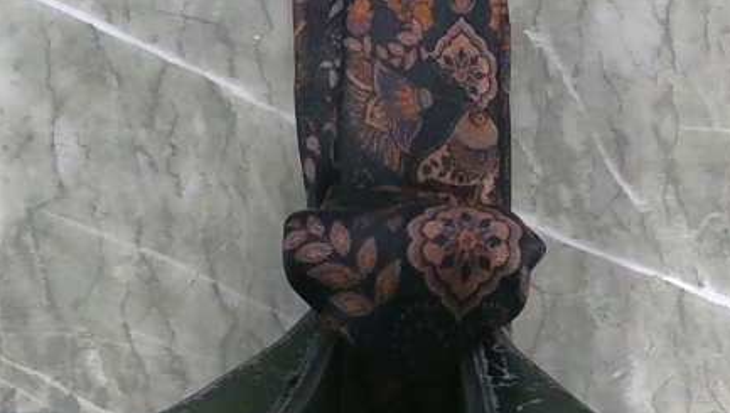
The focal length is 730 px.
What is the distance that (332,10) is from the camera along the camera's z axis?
0.158 m

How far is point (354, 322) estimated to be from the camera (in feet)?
0.396

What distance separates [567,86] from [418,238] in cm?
6.1

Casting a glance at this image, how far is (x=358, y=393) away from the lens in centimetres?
12.5

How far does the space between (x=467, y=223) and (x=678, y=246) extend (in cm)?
5.9

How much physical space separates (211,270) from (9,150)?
0.054m

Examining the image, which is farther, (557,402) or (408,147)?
(408,147)

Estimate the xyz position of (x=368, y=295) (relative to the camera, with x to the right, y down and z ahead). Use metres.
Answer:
(0.001, 0.015, 0.119)

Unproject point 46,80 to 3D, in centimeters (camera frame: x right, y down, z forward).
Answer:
(-7.1, -2.8, 17.1)

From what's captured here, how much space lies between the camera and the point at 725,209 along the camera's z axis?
14.9cm

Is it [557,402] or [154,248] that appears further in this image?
[154,248]

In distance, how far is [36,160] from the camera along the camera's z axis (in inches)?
6.67

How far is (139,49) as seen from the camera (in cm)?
16.9

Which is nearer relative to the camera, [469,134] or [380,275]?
[380,275]

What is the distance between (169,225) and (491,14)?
8.3 centimetres

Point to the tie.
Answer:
(400, 10)

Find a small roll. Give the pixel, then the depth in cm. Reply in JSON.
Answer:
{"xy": [410, 260], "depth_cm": 11.7}

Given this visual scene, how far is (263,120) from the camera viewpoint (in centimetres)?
16.4

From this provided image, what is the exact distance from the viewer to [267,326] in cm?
15.9
